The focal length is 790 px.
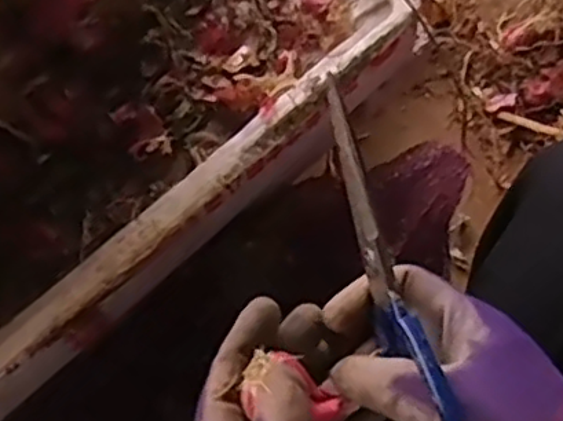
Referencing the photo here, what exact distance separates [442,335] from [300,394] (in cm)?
7.2

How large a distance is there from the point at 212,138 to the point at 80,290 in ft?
0.432

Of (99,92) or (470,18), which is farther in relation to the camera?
(470,18)

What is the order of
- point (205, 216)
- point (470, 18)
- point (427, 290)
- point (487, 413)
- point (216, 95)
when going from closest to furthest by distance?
1. point (487, 413)
2. point (427, 290)
3. point (205, 216)
4. point (216, 95)
5. point (470, 18)

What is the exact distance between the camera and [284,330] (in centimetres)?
37.4

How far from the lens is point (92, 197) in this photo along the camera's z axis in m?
0.471

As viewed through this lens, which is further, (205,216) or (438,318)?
(205,216)

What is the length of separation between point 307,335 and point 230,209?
0.115 metres

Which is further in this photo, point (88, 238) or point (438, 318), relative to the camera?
point (88, 238)

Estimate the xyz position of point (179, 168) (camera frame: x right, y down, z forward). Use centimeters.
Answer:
(-6.2, -2.5, 48.1)

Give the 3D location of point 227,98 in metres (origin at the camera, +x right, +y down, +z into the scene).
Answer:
(-0.033, -0.070, 0.495)

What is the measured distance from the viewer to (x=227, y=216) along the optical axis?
0.462 m

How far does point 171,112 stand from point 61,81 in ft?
0.222

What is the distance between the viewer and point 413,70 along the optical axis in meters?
0.927

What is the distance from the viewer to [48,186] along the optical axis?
47.5 cm

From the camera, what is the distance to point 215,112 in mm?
497

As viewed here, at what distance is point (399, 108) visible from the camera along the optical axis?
924 mm

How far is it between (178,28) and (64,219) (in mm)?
157

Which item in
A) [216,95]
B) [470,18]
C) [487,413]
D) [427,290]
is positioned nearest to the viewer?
[487,413]

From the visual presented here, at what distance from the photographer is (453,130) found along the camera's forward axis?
914mm

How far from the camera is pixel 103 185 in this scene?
476mm

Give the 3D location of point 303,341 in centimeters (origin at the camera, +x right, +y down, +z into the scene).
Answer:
(1.1, 6.3, 37.4)
